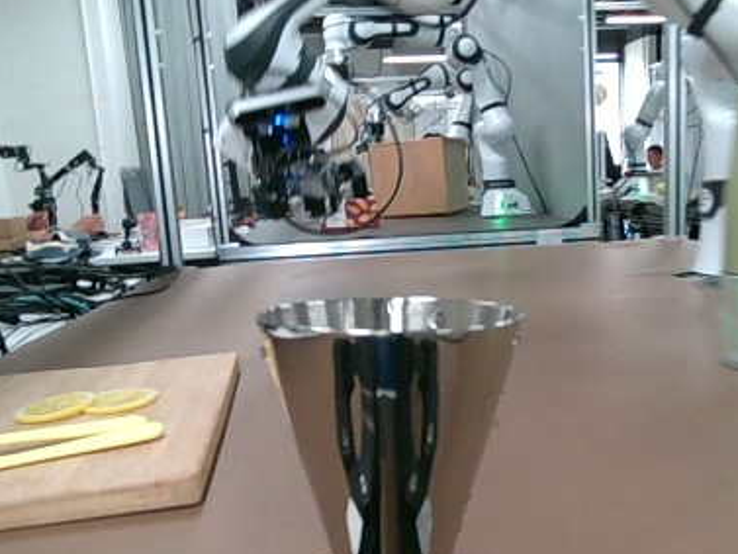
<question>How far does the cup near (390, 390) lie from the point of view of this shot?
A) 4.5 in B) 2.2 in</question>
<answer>A</answer>
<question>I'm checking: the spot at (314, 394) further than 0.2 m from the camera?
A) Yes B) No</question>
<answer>B</answer>
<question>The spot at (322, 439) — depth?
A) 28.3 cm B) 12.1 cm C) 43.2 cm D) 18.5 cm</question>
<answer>B</answer>
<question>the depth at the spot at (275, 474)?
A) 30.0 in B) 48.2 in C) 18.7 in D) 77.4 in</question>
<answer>C</answer>
